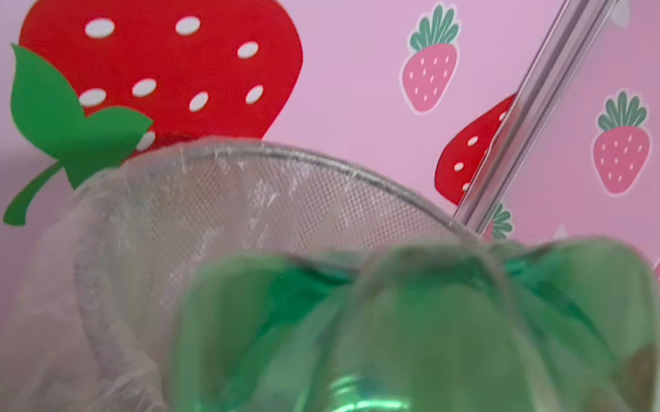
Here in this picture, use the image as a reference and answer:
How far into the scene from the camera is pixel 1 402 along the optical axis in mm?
239

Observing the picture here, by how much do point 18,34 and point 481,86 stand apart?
40.0 cm

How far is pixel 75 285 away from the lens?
0.796ft

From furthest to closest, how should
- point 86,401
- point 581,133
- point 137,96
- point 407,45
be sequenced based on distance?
point 581,133 > point 407,45 > point 137,96 > point 86,401

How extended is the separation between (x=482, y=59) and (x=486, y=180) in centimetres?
14.2

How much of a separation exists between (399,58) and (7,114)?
288 mm

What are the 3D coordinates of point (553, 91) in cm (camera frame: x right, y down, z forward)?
(24.1, -11.7, 59.2)

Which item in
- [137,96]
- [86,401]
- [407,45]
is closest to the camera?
[86,401]

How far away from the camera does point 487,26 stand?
1.819ft

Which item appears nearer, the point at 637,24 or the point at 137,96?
the point at 137,96

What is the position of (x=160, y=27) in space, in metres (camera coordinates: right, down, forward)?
(-0.095, -0.096, 0.398)

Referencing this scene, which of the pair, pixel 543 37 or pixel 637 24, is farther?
pixel 543 37

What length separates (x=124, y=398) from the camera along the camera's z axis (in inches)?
8.13

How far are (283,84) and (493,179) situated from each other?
298 millimetres

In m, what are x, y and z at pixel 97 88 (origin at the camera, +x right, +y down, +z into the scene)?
(-0.134, -0.061, 0.400)

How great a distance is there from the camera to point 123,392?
0.208 metres

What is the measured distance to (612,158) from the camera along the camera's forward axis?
0.559 meters

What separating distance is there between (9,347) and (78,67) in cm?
18.9

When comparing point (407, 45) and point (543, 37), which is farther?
point (543, 37)

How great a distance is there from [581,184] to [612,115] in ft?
0.241

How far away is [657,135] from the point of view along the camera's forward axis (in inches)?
20.61

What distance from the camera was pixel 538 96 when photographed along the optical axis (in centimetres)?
60.0

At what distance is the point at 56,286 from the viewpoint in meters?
0.248
